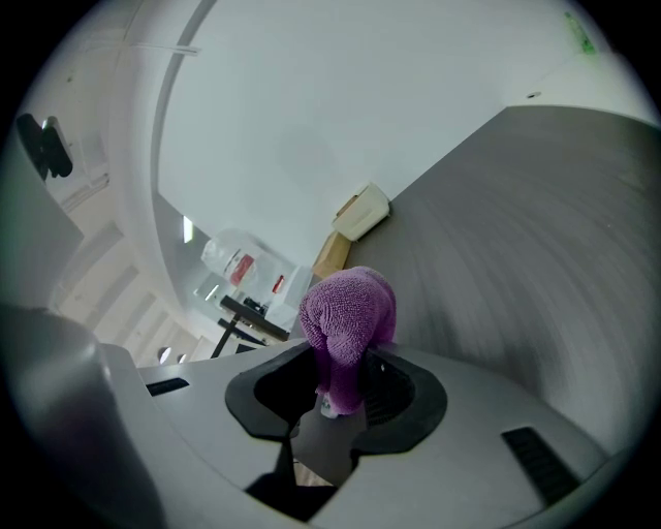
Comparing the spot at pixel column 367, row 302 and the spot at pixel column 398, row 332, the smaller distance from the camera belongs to the spot at pixel column 367, row 302.
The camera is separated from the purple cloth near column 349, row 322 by 6.3 cm.
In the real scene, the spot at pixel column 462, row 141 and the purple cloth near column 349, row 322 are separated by 72.8 cm, point to point.
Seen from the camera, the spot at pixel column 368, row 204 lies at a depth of 50.3 cm.
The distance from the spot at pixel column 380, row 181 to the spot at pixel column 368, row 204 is 15.4 cm.
